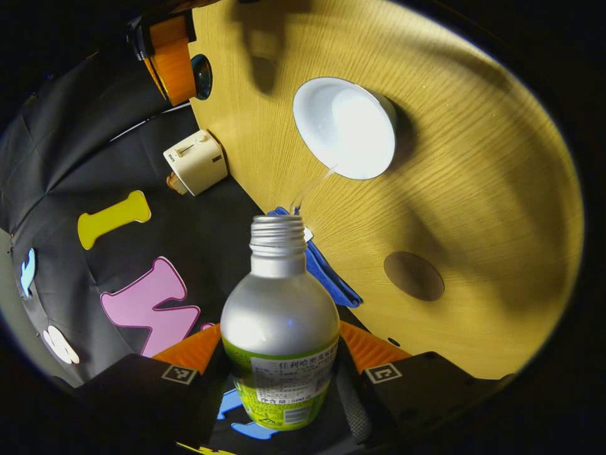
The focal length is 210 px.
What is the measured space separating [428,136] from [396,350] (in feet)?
0.539

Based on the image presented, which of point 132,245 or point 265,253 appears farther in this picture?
point 132,245

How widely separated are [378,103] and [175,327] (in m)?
0.568

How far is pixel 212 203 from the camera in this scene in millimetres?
573

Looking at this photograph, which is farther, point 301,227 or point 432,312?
point 432,312

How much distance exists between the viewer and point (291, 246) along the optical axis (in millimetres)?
94

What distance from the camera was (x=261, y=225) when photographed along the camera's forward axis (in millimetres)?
94

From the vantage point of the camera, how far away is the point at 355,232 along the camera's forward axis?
30.3 centimetres

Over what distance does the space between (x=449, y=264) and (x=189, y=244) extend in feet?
2.006

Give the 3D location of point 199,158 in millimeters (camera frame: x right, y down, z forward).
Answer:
(-271, -212, 461)

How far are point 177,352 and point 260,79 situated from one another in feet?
1.063

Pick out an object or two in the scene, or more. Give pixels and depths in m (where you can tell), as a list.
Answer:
- round brown coaster (413, 276): 0.249 m
- white teacup (344, 128)
- silver water bottle (280, 316)

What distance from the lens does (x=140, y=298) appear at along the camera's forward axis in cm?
36.4

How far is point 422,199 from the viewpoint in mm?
167

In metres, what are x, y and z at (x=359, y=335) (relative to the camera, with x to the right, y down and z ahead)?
(0.037, 0.076, 0.107)

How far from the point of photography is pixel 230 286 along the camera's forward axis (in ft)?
1.579

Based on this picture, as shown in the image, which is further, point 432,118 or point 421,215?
point 421,215

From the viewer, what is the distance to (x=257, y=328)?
7.6cm
